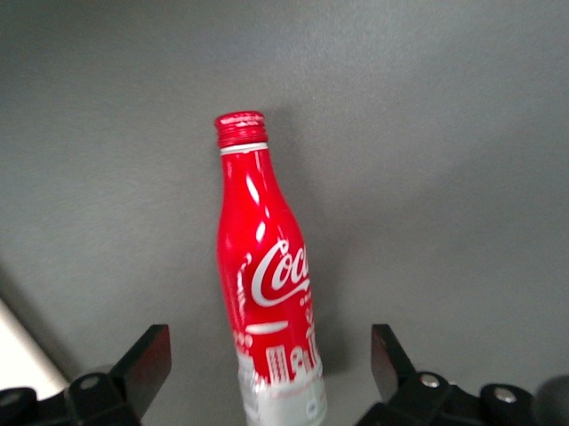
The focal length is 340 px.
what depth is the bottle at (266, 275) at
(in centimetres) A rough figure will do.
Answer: 18 centimetres
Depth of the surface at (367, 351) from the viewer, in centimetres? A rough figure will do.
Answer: 24 centimetres
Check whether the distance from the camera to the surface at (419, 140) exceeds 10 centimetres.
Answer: Yes
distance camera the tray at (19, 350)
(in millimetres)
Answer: 232 millimetres
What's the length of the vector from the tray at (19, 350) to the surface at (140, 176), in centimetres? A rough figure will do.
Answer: 15 centimetres
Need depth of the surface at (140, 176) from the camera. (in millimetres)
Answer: 220 millimetres
